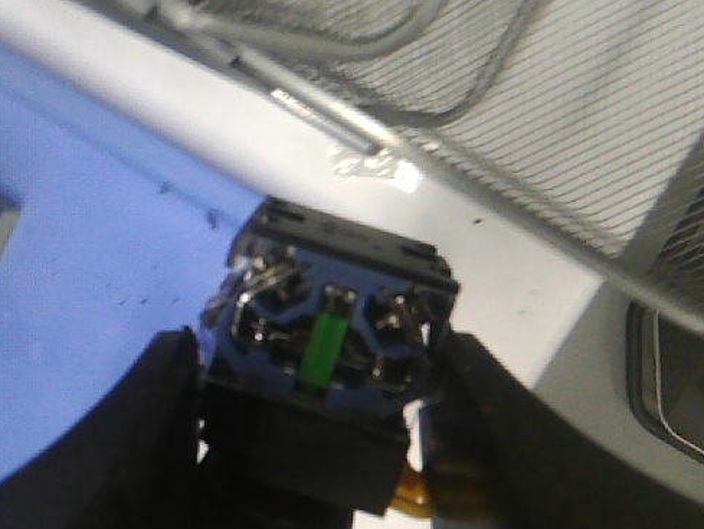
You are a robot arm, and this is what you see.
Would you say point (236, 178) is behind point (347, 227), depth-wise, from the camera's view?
Yes

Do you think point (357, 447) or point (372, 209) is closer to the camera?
point (357, 447)

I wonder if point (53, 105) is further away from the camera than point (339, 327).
Yes

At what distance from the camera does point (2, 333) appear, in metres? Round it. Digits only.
0.38

